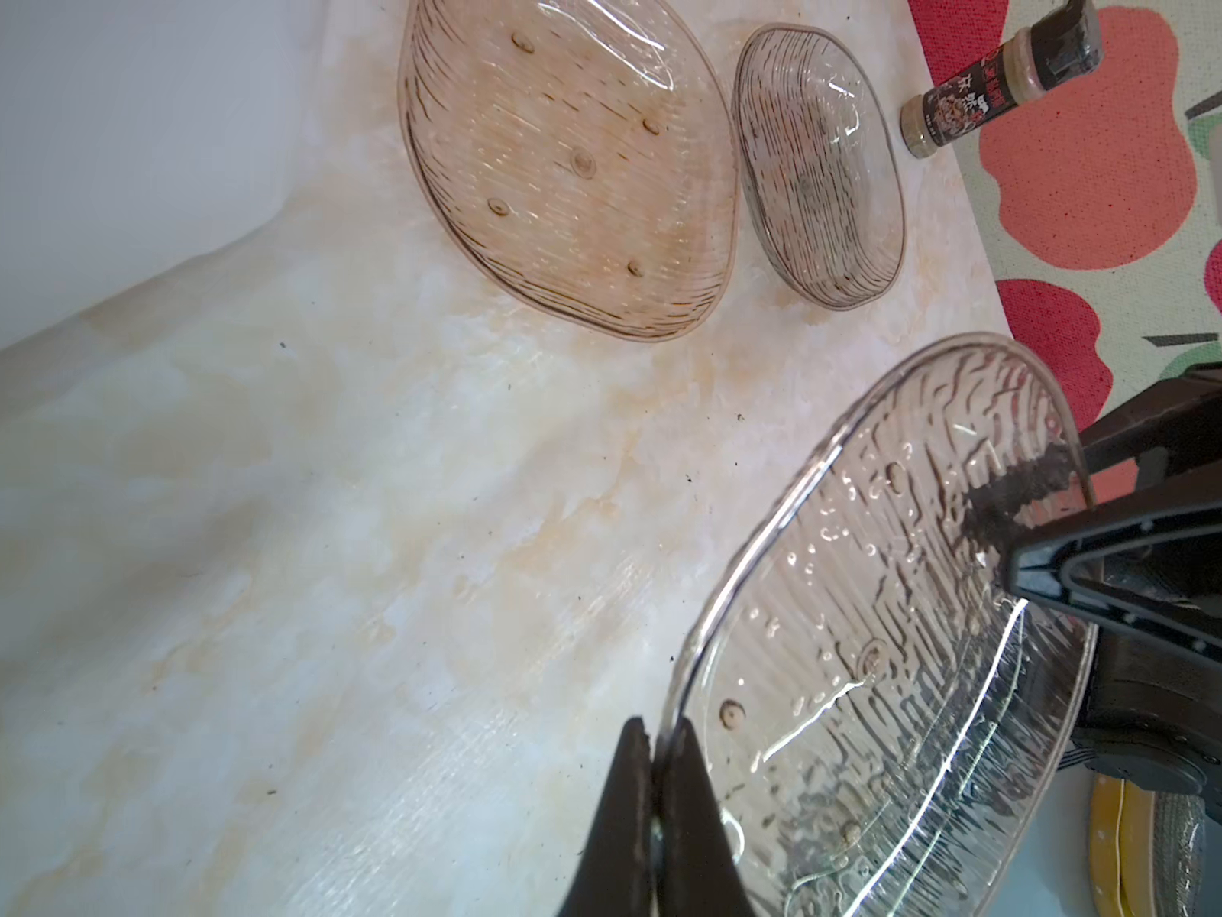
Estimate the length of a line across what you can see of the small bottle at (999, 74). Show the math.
Actual size ≈ 3.5 cm
Edge pixels: (988, 55), (1018, 105)
Size in the image = √((1018 - 988)² + (105 - 55)²) = 58 px
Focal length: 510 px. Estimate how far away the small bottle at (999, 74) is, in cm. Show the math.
Distance from the camera = focal length × actual size / size in the image = 510 × 3.5 / 58 = 30.8 cm
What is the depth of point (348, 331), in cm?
16.4
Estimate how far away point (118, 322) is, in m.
0.13
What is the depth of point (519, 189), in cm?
20.1
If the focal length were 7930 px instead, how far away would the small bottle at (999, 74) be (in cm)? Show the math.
Distance from the camera = focal length × actual size / size in the image = 7930 × 3.5 / 58 = 478.5 cm
